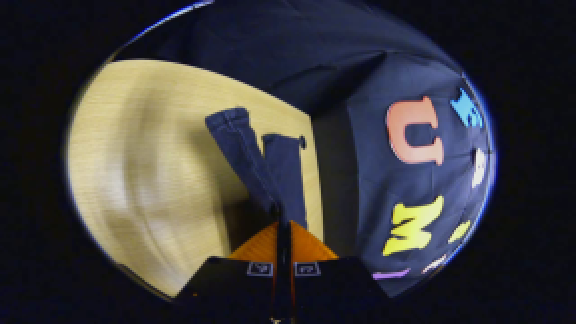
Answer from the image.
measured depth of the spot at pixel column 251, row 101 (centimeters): 30.5
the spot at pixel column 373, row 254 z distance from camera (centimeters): 50.0
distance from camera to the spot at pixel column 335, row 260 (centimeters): 6.2
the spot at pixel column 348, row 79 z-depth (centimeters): 49.4
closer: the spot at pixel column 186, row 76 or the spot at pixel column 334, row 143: spot at pixel column 186, row 76
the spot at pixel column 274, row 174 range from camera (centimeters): 35.0
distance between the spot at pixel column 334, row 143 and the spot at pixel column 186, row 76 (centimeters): 57.9
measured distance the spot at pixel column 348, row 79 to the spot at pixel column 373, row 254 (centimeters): 97.8
